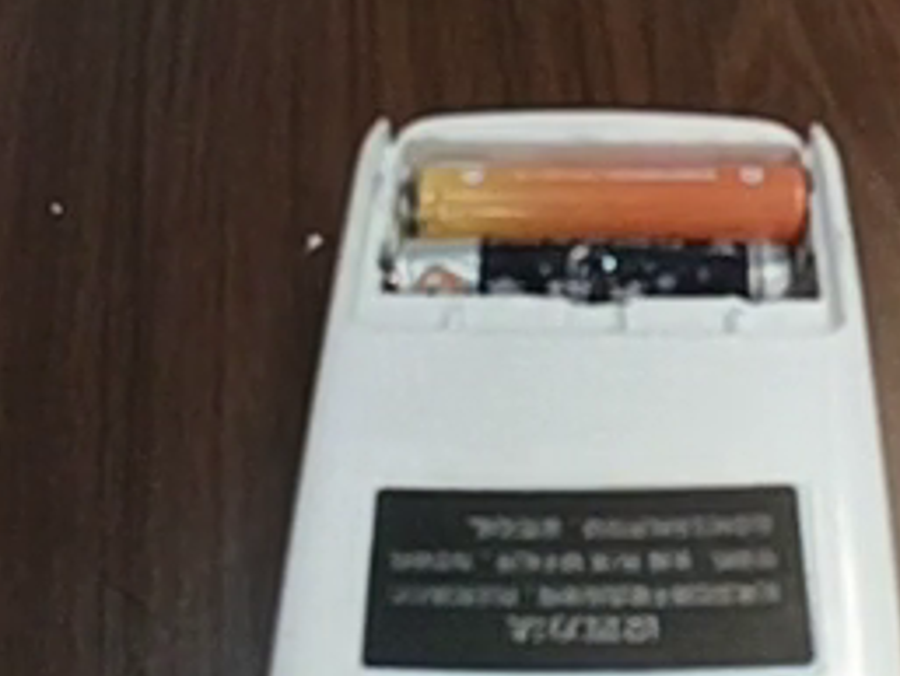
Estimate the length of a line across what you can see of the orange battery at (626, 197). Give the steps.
True size ≈ 4.2 cm
Opposite edges: (414, 195), (806, 200)
Size in pixels = √((806 - 414)² + (200 - 195)²) = 392 px
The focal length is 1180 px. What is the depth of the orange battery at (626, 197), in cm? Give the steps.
Distance = focal length × true size / size in pixels = 1180 × 4.2 / 392 = 12.6 cm
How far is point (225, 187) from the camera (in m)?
0.17
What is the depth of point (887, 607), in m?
0.09
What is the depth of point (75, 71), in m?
0.18
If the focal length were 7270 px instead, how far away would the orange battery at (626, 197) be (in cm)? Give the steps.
Distance = focal length × true size / size in pixels = 7270 × 4.2 / 392 = 77.9 cm
